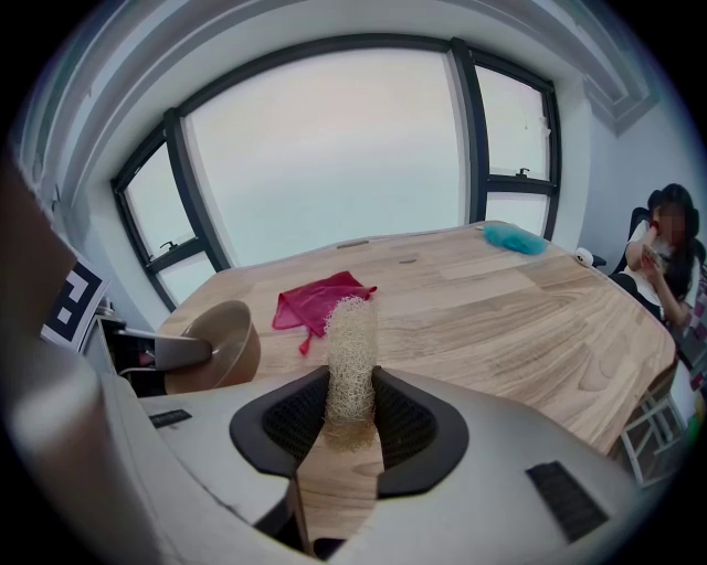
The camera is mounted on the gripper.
Q: Which is closest to the camera between the surface at (500, 329) and the surface at (266, 288)? Use a full sentence.
A: From the camera's viewpoint, the closer of the surface at (500, 329) and the surface at (266, 288) is the surface at (500, 329).
Q: How far does the surface at (485, 309) lie from the point of view of this shot in centimeters? Use a full sentence.
A: From the viewpoint of this photo, the surface at (485, 309) is 22.7 cm away.
Q: Could you tell me how far apart the surface at (485, 309) and the surface at (265, 247) really are in centimeters? Use a full sentence.
A: The distance separating the surface at (485, 309) and the surface at (265, 247) is roughly 105.2 cm.
